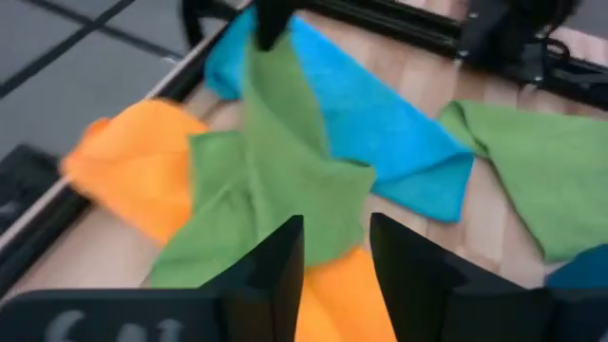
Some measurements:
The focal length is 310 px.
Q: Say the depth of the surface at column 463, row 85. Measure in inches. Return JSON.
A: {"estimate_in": 17.0}
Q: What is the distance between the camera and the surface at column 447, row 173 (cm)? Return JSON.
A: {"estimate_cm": 34.9}
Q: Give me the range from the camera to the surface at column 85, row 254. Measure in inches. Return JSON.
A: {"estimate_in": 11.0}
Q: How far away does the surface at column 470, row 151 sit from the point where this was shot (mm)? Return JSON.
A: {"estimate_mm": 348}
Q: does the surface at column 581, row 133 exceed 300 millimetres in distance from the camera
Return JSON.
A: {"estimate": true}
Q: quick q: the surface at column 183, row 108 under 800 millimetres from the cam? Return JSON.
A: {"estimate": true}
